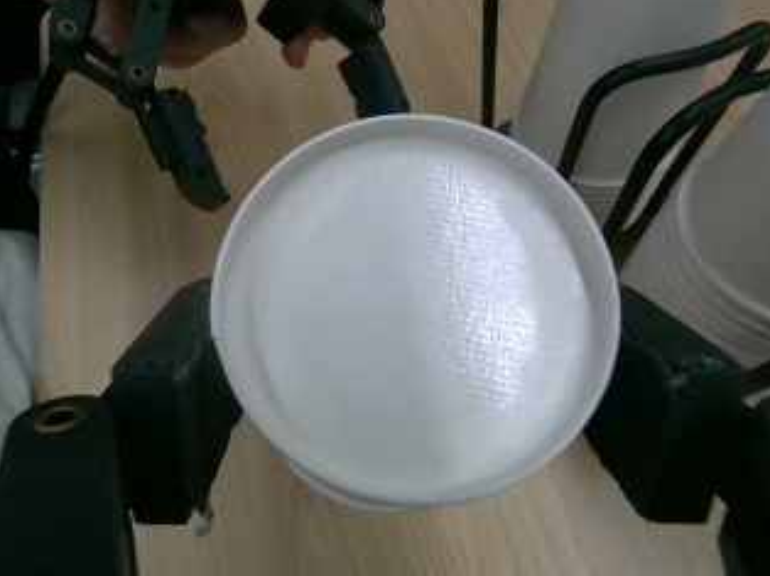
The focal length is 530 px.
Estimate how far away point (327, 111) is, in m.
0.359
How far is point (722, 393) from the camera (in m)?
0.069
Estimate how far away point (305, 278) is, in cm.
8.1
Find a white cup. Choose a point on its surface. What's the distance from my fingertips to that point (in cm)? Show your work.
Where the fingertips would meet: pixel (398, 312), depth: about 11.2 cm
White cup: pixel (415, 312), depth: about 7.9 cm
Ahead = object depth - fingertip depth = 7.9 - 11.2 = -3.3 cm
Right of the fingertips: about 0.0 cm
Down from the fingertips: about -0.2 cm
Distance = sqrt(ahead^2 + right^2 + down^2) = sqrt((-3.3)^2 + 0.0^2 + (-0.2)^2) = 3.3 cm
